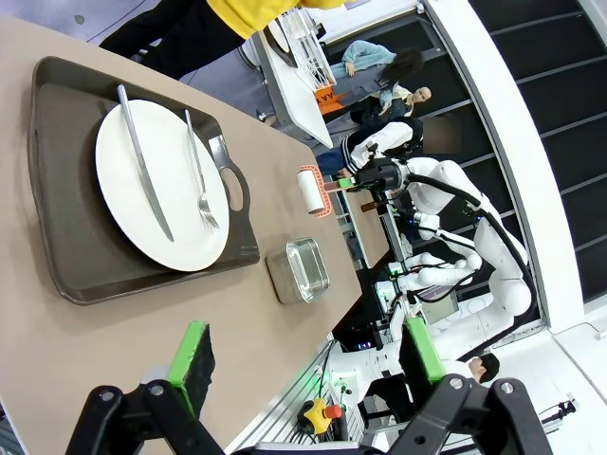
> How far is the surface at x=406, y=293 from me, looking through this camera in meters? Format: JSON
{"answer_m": 2.15}
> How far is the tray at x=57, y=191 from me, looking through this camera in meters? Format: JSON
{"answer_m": 0.29}
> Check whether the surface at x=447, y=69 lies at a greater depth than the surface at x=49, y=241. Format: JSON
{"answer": true}
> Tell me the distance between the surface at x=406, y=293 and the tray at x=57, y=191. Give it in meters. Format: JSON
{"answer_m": 2.12}
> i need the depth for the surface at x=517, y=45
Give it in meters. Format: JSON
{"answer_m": 3.62}
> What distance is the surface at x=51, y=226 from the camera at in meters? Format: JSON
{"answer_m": 0.28}
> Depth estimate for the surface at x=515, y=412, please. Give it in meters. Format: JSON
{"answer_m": 0.08}
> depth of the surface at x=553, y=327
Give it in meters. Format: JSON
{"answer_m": 3.61}
